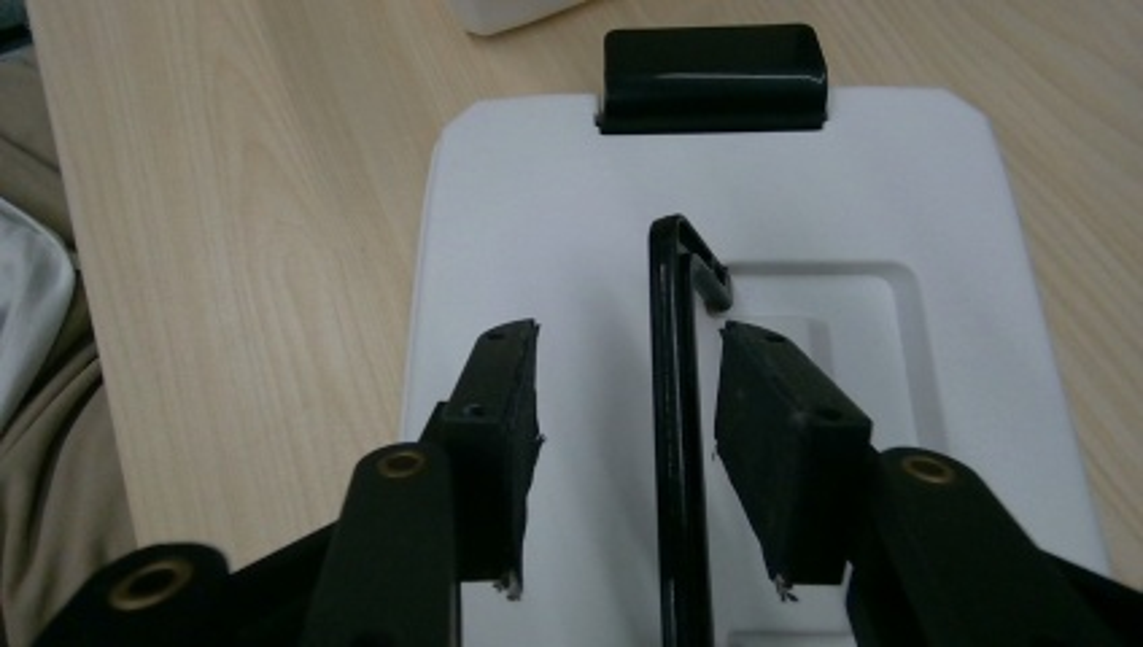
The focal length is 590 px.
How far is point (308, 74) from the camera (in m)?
0.235
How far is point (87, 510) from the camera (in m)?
0.263
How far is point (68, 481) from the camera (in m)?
0.267
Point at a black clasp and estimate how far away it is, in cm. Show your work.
Pixel: (710, 76)
Opposite edges: (604, 82), (825, 77)
Span in pixels = √((825 - 604)² + (82 - 77)²) = 221 px
Physical span ≈ 6.6 cm
Distance from the camera = focal length × physical span / span in pixels = 590 × 6.6 / 221 = 17.6 cm
